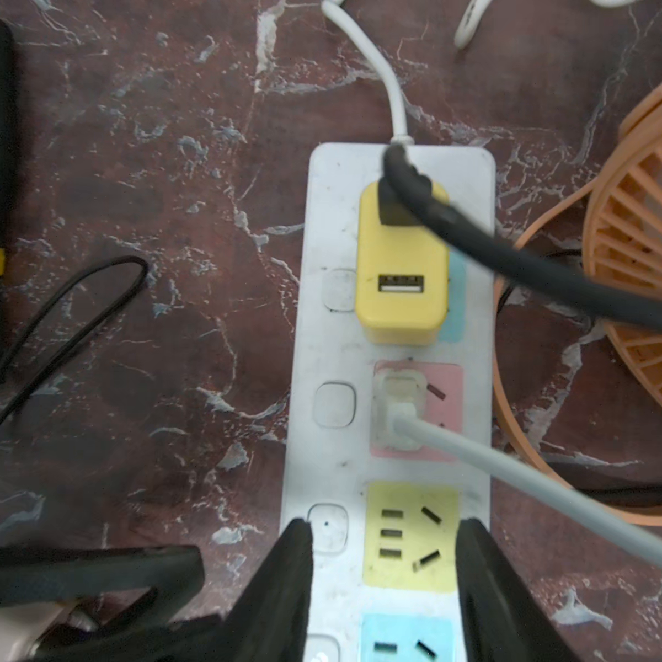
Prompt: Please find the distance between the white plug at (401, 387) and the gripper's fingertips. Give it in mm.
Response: 56mm

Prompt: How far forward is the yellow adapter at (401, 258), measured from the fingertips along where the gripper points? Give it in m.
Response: 0.037m

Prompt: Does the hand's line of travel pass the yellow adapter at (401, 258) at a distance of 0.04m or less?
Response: no

